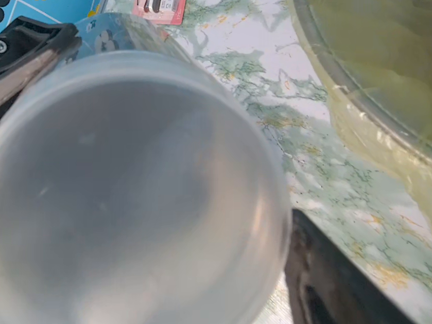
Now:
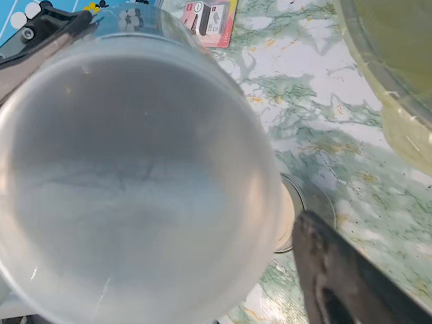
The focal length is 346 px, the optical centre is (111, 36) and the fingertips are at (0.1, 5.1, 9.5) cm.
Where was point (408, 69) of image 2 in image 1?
[356, 59]
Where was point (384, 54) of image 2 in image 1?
[333, 43]
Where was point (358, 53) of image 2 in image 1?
[308, 43]
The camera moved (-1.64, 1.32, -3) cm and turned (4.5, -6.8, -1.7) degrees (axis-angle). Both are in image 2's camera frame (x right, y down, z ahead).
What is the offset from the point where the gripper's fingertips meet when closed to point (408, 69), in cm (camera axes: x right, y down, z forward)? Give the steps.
Match in image 1: (356, 59)
Lens distortion: small
Without the rotation = (356, 59) rotated by (-4.5, 6.8, 1.7) degrees = (425, 99)
Shift in y = 99 - 69 = 30 px
Pixels from centre = 99 - 36 = 63 px
Depth = (focal length * move down - pixels from centre * move ahead) / shift = (346 * 1.32 - 63 * (-3)) / 30 = (456.72 - (-189)) / 30 = 645.72 / 30 = 21.5 cm
Right of the camera = (x - centre x) * depth / focal length = (408 - 111) * 21.5 / 346 = 18.5 cm
Down from the camera = (y - centre y) * depth / focal length = (69 - 36) * 21.5 / 346 = 2.1 cm
Offset = (right, down, depth) - fingertips = (18.5, 2.1, 21.5) - (0.1, 5.1, 9.5) = (18.4, -3.0, 12.0) cm
Between the fingers? no
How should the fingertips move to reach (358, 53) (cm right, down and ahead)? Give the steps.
Match in image 1: (308, 43)
Lens distortion: small
Without the rotation = (308, 43) rotated by (-4.5, 6.8, 1.7) degrees = (367, 79)
Shift in y = 79 - 53 = 26 px
Pixels from centre = 79 - 36 = 43 px
Depth = (focal length * move down - pixels from centre * move ahead) / shift = (346 * 1.32 - 43 * (-3)) / 26 = (456.72 - (-129)) / 26 = 585.72 / 26 = 22.5 cm
Right of the camera = (x - centre x) * depth / focal length = (358 - 111) * 22.5 / 346 = 16.1 cm
Down from the camera = (y - centre y) * depth / focal length = (53 - 36) * 22.5 / 346 = 1.1 cm
Offset = (right, down, depth) - fingertips = (16.1, 1.1, 22.5) - (0.1, 5.1, 9.5) = (16.0, -4.0, 13.0) cm
Between the fingers? no
